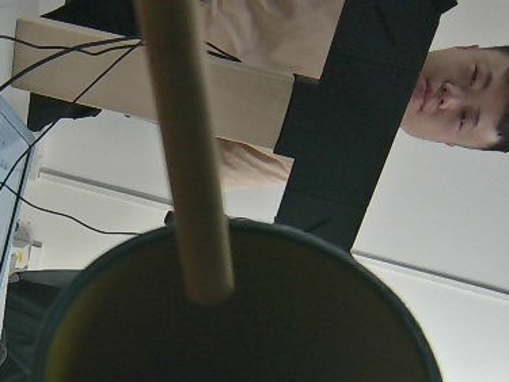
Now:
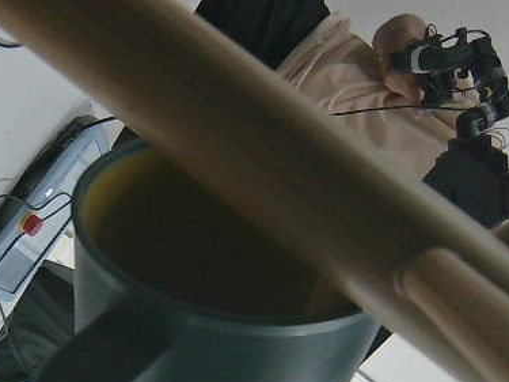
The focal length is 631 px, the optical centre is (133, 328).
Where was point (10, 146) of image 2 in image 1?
out of view
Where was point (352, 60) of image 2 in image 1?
out of view
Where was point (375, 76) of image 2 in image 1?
out of view
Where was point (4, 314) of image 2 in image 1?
out of view
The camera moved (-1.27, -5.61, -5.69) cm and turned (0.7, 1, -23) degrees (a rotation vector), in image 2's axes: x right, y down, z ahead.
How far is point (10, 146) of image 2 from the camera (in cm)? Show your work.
In image 1: out of view, so can't triangulate
Depth ≈ 76.6 cm
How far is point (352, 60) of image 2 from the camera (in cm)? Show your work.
In image 1: out of view, so can't triangulate
Depth ≈ 126.9 cm
